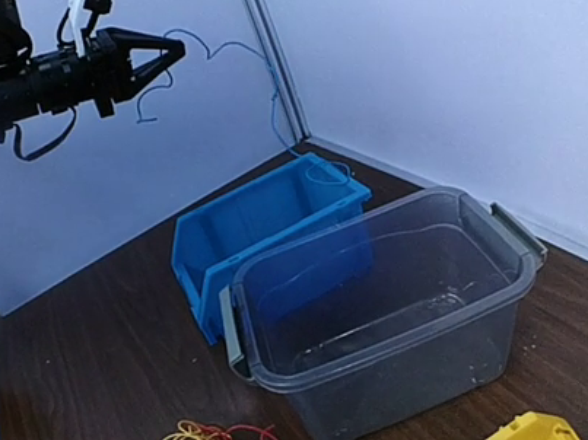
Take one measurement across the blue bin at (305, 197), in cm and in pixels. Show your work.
True span ≈ 24.3 cm
Edge pixels: (185, 290), (329, 163)
Span in the image = sqrt((329 - 185)^2 + (290 - 163)^2) = 192 px
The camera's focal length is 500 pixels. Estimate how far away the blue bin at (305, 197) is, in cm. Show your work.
Distance = focal length * true span / span in the image = 500 * 24.3 / 192 = 63.3 cm
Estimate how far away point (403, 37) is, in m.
0.618
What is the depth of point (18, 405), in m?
0.613
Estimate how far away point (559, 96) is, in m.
0.442
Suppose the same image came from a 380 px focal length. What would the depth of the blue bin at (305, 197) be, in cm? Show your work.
Distance = focal length * true span / span in the image = 380 * 24.3 / 192 = 48.1 cm
